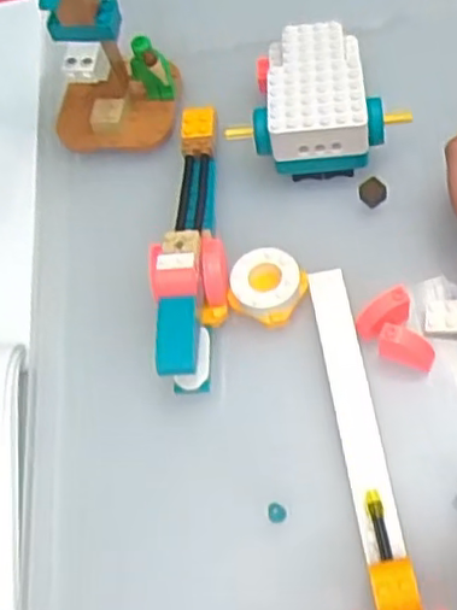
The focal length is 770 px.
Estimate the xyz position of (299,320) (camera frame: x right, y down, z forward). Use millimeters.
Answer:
(33, 7, 352)

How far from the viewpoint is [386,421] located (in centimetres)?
33.4

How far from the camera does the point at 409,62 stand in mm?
446

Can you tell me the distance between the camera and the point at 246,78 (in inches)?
17.70

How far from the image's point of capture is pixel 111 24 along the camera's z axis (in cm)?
38.6

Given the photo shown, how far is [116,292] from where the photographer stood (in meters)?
0.38

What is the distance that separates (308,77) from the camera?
0.38m

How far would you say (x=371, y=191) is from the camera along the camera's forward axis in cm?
37.5

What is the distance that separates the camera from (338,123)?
0.36 metres

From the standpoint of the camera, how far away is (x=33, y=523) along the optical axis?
1.096 ft
